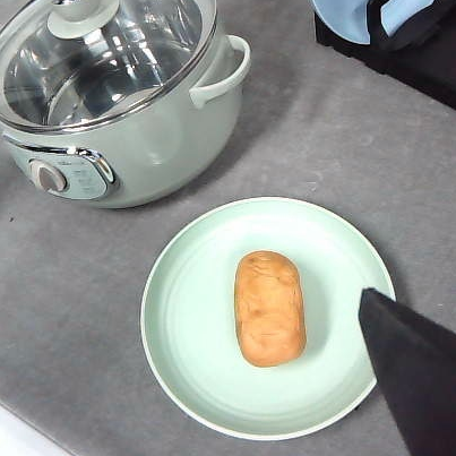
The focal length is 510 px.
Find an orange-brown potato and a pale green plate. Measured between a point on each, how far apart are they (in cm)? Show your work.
Orange-brown potato: pixel (268, 293), depth: about 38.0 cm
Pale green plate: pixel (291, 399), depth: about 37.6 cm
Difference across the image: about 7.8 cm
Depth difference = 38.0 - 37.6 = 0.4 cm
Distance = sqrt(difference across the image^2 + depth difference^2) = sqrt(7.8^2 + 0.4^2) = 7.8 cm
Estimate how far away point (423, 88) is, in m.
0.510
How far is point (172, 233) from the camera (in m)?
0.500
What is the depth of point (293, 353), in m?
0.365
